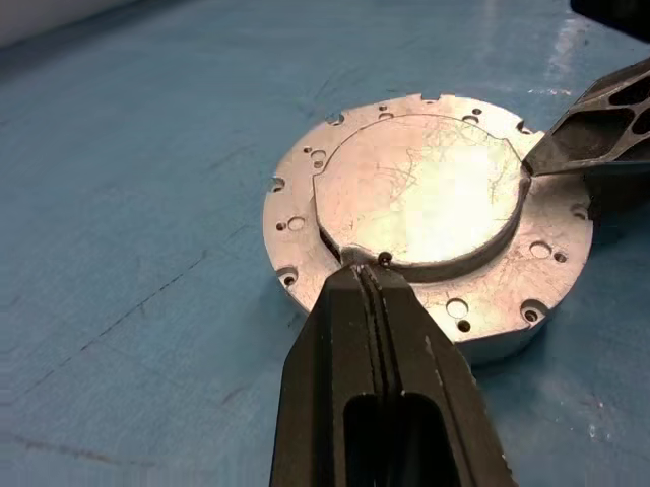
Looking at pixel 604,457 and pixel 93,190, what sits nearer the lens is pixel 604,457.
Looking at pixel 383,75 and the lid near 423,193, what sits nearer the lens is the lid near 423,193.
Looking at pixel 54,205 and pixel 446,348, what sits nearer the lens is pixel 446,348.
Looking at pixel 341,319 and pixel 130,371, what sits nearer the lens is pixel 341,319.
